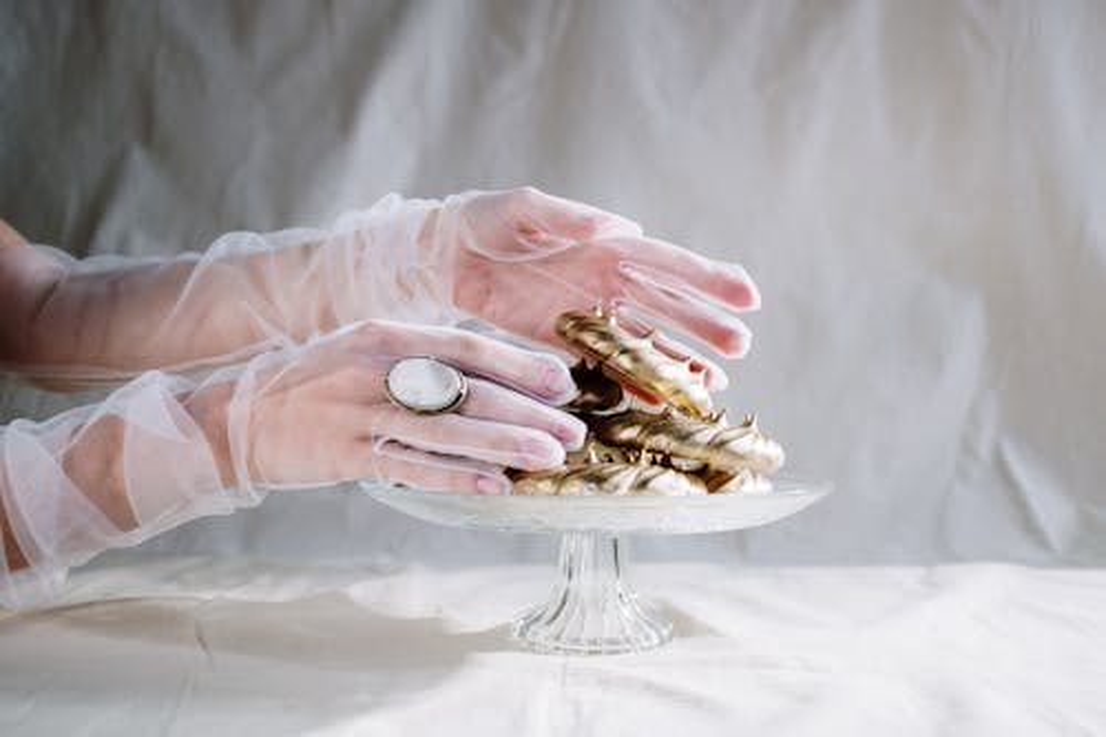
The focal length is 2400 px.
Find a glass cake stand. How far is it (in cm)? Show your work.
Pixel: (602, 552)
Opposite edges: (377, 499), (828, 490)
Apparent span = sqrt((828 - 377)**2 + (499 - 490)**2) = 451 px
Actual span ~ 23.8 cm
Distance from the camera = focal length * actual span / apparent span = 2400 * 23.8 / 451 = 126.7 cm
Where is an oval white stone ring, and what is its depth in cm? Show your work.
Pixel: (425, 386)
Opposite edges: (385, 381), (467, 390)
Apparent span = sqrt((467 - 385)**2 + (390 - 381)**2) = 82 px
Actual span ~ 4.1 cm
Distance from the camera = focal length * actual span / apparent span = 2400 * 4.1 / 82 = 120.0 cm
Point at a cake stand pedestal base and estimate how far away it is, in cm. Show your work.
Pixel: (593, 605)
Opposite edges: (518, 618), (671, 620)
Apparent span = sqrt((671 - 518)**2 + (620 - 618)**2) = 153 px
Actual span ~ 8.1 cm
Distance from the camera = focal length * actual span / apparent span = 2400 * 8.1 / 153 = 127.1 cm
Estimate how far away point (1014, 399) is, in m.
1.661
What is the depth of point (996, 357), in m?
1.665
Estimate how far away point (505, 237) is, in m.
1.429
